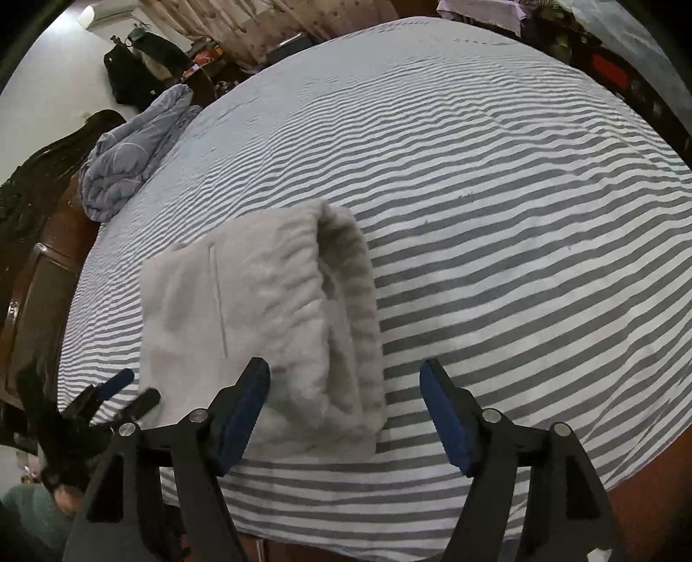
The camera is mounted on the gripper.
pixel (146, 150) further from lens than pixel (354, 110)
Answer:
Yes.
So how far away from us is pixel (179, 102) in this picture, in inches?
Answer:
37.2
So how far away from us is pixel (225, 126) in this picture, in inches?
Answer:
23.3
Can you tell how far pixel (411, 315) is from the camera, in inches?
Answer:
7.1
